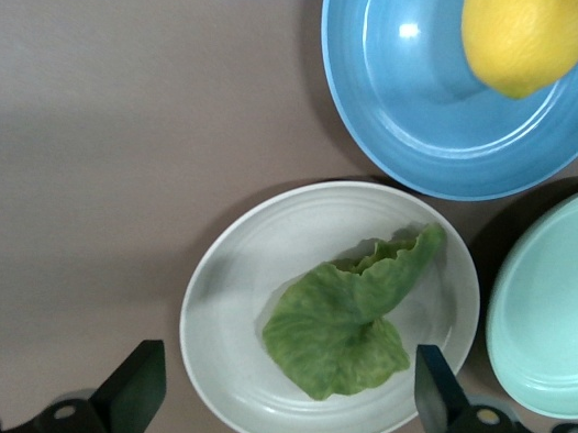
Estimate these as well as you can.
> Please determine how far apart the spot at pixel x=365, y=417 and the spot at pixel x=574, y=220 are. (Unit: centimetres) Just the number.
21.0
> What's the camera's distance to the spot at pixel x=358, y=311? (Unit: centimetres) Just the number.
27.1
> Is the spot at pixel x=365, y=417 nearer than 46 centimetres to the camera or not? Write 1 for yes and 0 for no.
1
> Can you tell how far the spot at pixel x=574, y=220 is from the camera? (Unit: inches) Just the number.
11.5
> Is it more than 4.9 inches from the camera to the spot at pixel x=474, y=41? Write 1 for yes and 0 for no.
1
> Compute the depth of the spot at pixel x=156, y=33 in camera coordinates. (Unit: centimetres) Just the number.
23.8
